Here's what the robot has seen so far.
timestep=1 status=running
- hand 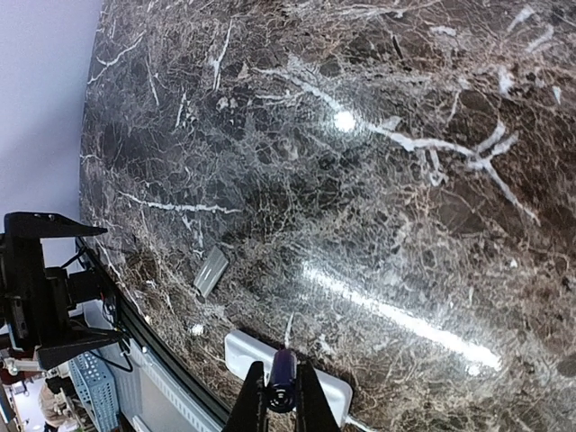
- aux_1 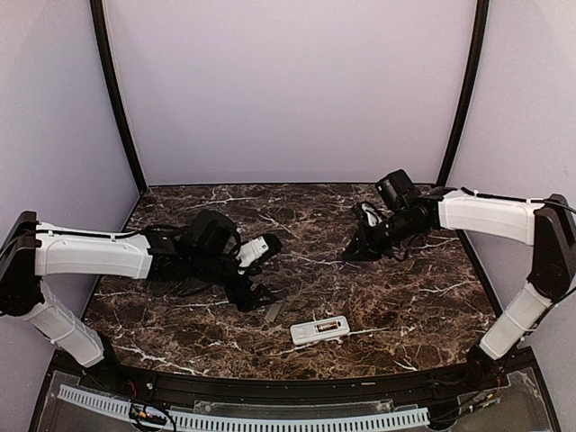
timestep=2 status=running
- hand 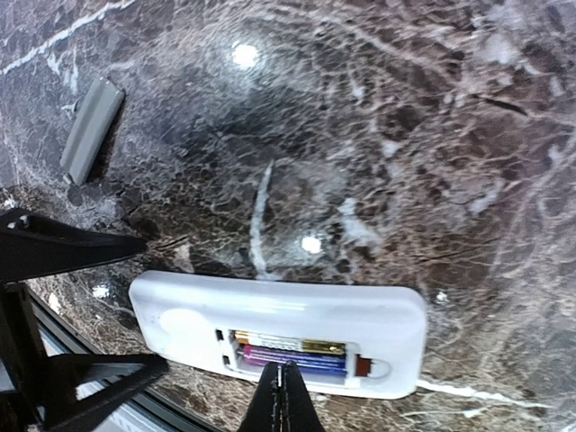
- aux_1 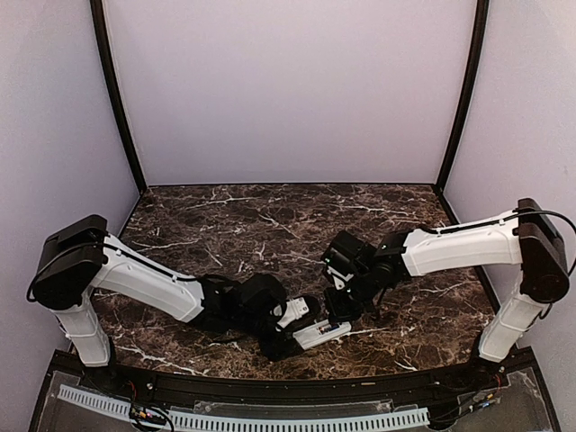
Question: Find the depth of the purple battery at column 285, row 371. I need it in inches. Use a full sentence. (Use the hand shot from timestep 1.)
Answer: Measured from the camera, the purple battery at column 285, row 371 is 3.9 in away.

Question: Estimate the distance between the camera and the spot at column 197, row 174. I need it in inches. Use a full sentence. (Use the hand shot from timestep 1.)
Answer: The distance between the lens and the spot at column 197, row 174 is 11.7 in.

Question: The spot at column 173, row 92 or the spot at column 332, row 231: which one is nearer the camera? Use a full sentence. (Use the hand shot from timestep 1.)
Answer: Between the spot at column 173, row 92 and the spot at column 332, row 231, the one closer to the camera is the spot at column 332, row 231.

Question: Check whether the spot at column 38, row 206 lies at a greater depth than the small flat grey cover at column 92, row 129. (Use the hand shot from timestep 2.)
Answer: yes

